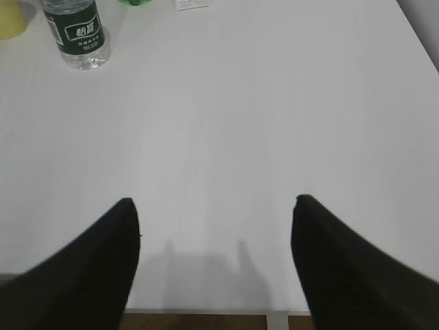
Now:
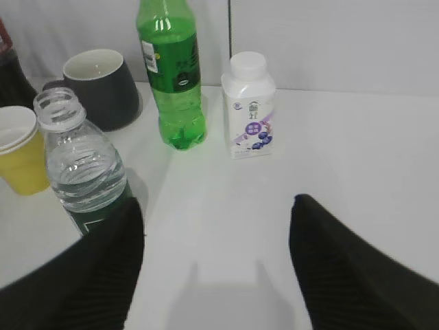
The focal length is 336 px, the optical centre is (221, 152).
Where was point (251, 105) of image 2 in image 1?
out of view
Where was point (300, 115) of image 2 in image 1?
out of view
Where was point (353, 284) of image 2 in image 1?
on the gripper
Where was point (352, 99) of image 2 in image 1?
out of view
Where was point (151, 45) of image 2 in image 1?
out of view
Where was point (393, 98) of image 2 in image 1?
out of view
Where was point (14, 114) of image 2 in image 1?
out of view
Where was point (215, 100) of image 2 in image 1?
out of view
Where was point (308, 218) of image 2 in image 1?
on the gripper
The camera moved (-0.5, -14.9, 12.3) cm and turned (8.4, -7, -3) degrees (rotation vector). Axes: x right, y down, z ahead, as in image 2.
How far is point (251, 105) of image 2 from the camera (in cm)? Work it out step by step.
Same point in image 1: out of view, so can't triangulate
Depth by eye ≈ 38.0 cm
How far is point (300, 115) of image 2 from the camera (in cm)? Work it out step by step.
Same point in image 1: out of view, so can't triangulate
Depth by eye ≈ 49.1 cm
